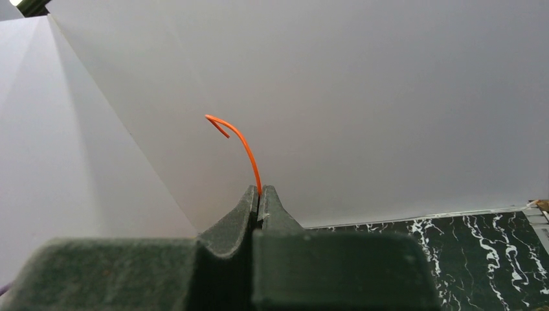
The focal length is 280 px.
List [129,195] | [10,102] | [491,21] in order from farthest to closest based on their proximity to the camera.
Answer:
[129,195] → [10,102] → [491,21]

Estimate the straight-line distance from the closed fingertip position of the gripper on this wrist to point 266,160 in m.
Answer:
0.780

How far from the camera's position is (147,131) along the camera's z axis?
3.345 ft

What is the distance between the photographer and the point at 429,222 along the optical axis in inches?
31.33

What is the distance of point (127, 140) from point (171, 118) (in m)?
0.213

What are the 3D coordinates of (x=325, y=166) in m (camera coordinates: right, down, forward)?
(0.157, 0.024, 0.868)

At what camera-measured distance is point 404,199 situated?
2.747 feet

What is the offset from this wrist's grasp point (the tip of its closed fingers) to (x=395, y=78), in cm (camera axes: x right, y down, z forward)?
(29.9, -21.1, 52.8)

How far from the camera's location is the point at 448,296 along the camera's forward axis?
0.607 metres

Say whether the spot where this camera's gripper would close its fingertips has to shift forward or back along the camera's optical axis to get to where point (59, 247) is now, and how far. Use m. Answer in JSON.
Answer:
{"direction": "back", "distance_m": 0.116}

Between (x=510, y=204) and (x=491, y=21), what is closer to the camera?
(x=491, y=21)

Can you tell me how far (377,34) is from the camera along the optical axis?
636 millimetres

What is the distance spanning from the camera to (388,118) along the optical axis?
28.85 inches

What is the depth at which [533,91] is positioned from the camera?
1.973 ft

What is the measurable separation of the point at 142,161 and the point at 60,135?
0.935 feet

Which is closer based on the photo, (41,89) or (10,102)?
(10,102)

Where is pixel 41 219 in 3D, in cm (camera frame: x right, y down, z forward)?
(-64.1, 16.8, 76.1)

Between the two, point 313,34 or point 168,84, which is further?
point 168,84

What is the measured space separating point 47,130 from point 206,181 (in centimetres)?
50.7

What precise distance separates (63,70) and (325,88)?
81.5 centimetres

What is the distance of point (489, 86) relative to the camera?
2.041 feet

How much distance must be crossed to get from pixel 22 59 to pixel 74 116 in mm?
193

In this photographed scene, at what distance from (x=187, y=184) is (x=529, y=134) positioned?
1057 millimetres

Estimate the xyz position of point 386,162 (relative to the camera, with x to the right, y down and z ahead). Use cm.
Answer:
(31.9, 1.3, 79.9)

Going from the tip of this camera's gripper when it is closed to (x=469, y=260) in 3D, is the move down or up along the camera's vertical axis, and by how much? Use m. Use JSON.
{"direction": "down", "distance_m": 0.224}

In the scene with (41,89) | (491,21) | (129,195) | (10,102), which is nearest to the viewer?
(491,21)

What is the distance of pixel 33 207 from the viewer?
29.53 inches
